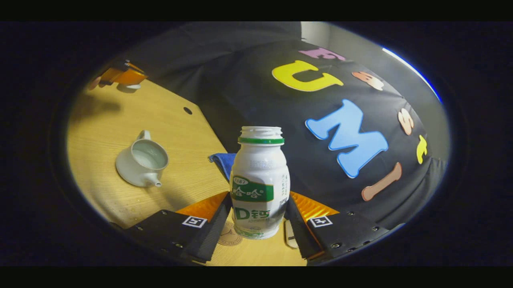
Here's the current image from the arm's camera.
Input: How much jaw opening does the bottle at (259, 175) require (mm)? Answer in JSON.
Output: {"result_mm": 56}
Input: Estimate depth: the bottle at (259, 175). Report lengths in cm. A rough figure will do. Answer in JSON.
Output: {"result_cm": 11}
